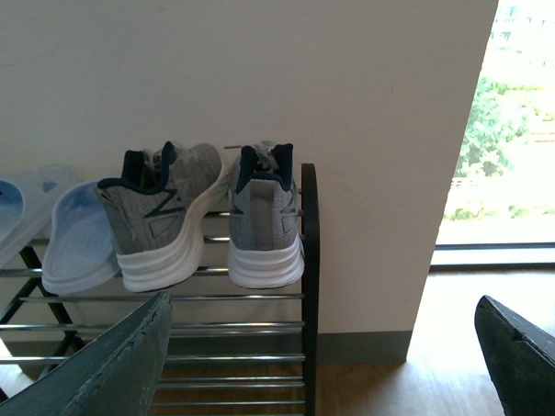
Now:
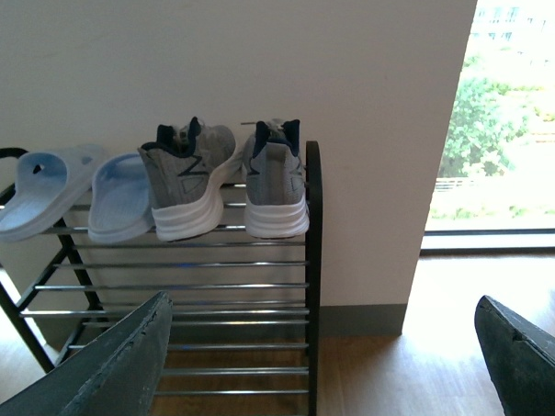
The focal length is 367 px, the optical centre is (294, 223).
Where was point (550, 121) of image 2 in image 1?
[550, 121]
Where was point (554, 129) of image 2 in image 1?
[553, 129]
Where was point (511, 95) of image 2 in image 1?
[510, 94]
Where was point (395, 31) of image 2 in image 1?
[396, 31]
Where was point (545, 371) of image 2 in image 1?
on the gripper
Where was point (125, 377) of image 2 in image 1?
on the gripper
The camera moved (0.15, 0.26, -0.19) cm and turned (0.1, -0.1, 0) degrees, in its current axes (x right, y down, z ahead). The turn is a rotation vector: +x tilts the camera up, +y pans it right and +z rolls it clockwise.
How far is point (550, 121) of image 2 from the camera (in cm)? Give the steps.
Match in image 1: (550, 121)
Lens distortion: small
Corrected for the turn = (550, 121) rotated by (-0.1, 0.1, 0) degrees = (551, 122)
Parallax in x = 551 - 550 = 1 px, too small to triangulate
Estimated depth ≈ 111.2 cm
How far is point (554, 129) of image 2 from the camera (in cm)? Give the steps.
Match in image 1: (553, 129)
Lens distortion: small
Corrected for the turn = (553, 129) rotated by (-0.1, 0.1, 0) degrees = (554, 130)
Parallax in y = 130 - 129 = 1 px, too small to triangulate
Estimated depth ≈ 113.0 cm
